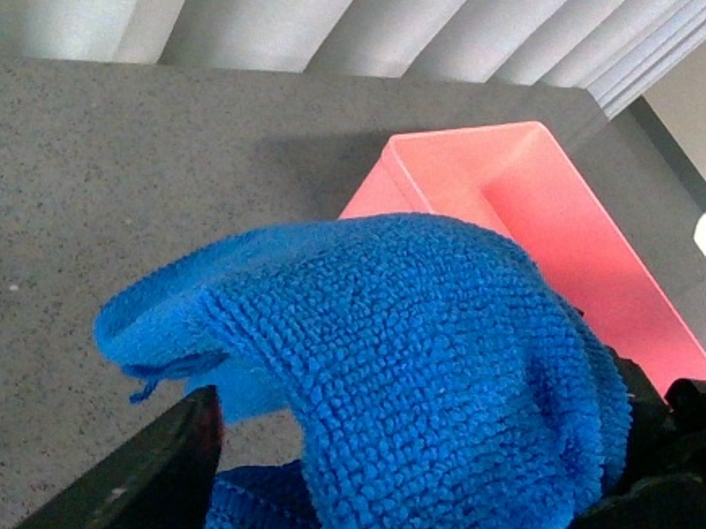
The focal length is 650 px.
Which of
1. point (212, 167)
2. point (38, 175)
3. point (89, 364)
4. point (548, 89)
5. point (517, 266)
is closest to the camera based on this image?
point (517, 266)

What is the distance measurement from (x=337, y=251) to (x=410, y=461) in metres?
0.04

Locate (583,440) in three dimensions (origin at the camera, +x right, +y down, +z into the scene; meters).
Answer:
(0.039, 0.030, 0.105)

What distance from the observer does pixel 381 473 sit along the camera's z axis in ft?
0.28

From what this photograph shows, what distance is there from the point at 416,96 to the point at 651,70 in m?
0.54

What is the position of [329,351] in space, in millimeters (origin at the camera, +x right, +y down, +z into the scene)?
(-3, 13, 94)

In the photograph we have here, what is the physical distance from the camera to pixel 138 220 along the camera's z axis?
450mm

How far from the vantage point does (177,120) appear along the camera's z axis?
0.53m

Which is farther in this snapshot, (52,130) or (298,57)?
(298,57)

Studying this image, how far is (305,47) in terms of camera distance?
62.6cm

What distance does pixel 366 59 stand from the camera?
2.331 feet

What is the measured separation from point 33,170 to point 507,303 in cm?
39.9

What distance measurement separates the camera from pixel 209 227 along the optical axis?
1.571 feet

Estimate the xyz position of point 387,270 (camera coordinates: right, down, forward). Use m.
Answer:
(0.006, 0.001, 0.108)

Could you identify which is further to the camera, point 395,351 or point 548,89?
point 548,89

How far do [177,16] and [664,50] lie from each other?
0.83 meters

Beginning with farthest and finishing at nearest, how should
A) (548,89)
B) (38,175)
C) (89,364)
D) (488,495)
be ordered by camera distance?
(548,89) → (38,175) → (89,364) → (488,495)

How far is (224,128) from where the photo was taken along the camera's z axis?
1.800 ft

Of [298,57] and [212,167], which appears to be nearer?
[212,167]

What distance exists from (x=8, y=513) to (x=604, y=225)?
516mm

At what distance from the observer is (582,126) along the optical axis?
1007mm

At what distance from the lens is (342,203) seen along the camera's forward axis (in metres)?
0.57

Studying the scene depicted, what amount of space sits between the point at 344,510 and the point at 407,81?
2.372ft
